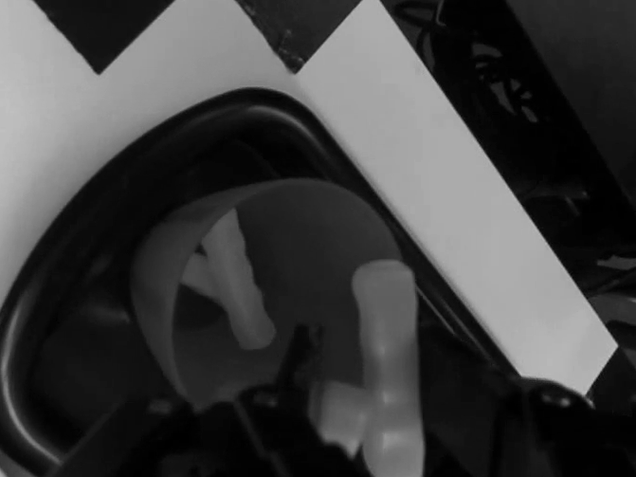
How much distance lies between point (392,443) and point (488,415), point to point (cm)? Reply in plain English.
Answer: The distance of point (392,443) from point (488,415) is about 3.6 cm.
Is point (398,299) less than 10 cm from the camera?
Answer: no
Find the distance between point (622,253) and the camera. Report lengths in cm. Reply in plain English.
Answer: The distance from the camera to point (622,253) is 38.8 cm.
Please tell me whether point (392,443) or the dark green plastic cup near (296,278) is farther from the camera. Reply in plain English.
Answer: Between point (392,443) and the dark green plastic cup near (296,278), the more distant from the lens is the dark green plastic cup near (296,278).
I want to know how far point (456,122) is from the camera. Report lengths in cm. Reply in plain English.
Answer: In this image, the depth of point (456,122) is roughly 32.5 cm.
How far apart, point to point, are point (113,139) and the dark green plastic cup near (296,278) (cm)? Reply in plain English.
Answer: The distance from point (113,139) to the dark green plastic cup near (296,278) is 8.2 cm.
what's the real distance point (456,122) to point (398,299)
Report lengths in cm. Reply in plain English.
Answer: distance from point (456,122) to point (398,299) is roughly 17.1 cm
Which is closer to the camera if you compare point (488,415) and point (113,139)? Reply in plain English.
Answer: Checking point (488,415) against point (113,139), the one with less depth is point (488,415).
